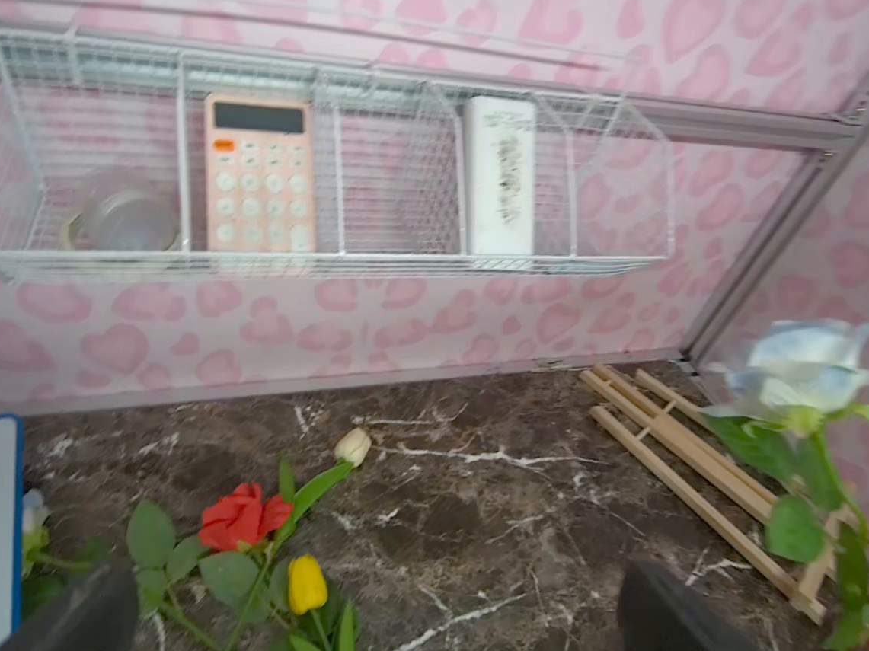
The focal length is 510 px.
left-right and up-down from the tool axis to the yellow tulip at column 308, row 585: 0.061 meters left, 0.341 meters down
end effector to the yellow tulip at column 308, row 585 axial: 0.242 meters
